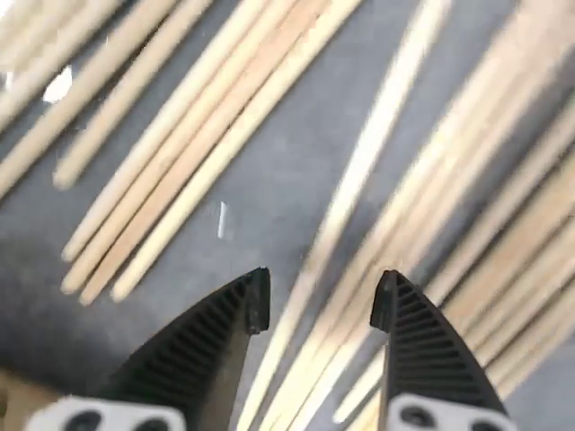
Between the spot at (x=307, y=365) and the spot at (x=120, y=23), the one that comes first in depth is the spot at (x=120, y=23).
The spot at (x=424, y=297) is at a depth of 11.4 cm.
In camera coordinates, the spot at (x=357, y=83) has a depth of 11.4 cm.
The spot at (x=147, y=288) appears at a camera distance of 13.8 cm.
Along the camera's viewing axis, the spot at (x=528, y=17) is 10.6 cm out.
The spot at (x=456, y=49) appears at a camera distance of 11.1 cm.
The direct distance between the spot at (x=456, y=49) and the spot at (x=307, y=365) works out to 11.3 cm.
